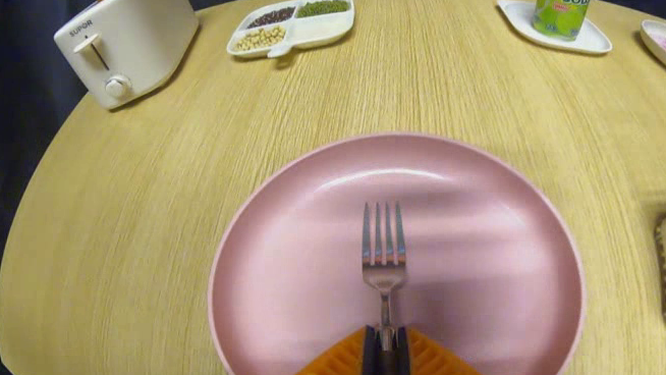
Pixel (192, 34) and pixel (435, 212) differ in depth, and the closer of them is pixel (435, 212).
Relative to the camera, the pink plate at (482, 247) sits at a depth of 179 mm.
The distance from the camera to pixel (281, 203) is 211 mm.
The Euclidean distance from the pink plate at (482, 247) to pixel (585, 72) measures 266 mm.
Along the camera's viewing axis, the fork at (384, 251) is 173 mm out.
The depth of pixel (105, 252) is 247 mm.
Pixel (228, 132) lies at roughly 291 mm from the camera.
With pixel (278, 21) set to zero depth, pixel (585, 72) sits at -123 mm.
